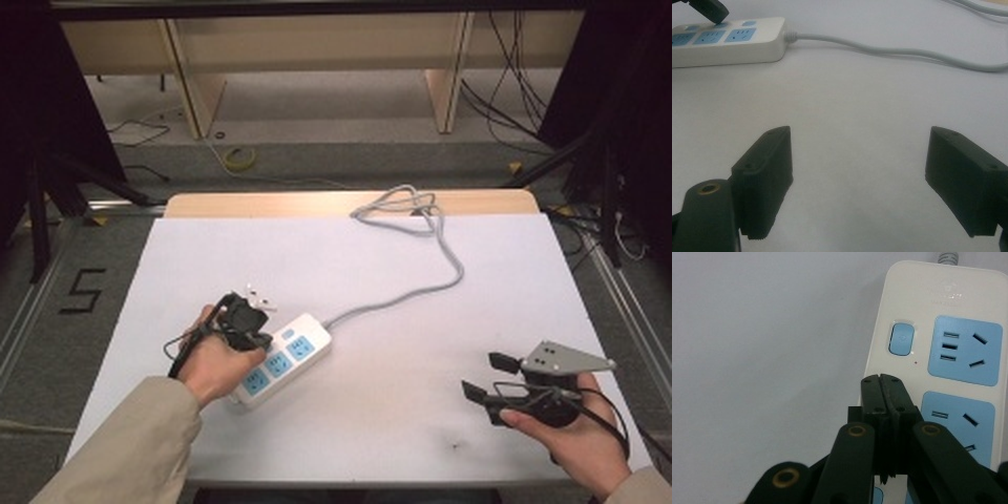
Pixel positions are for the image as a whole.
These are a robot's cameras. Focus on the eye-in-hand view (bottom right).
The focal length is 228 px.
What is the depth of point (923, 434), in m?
0.07
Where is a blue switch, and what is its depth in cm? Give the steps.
Pixel: (901, 338)
Endpoints: (890, 337), (912, 341)
Span in pixels = √((912 - 890)² + (341 - 337)²) = 22 px
Real span ≈ 1.2 cm
Distance from the camera = focal length × real span / span in pixels = 228 × 1.2 / 22 = 12.4 cm
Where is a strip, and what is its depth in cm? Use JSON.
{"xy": [955, 299], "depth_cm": 12.4}
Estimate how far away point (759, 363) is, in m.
0.16
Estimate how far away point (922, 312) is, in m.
0.12
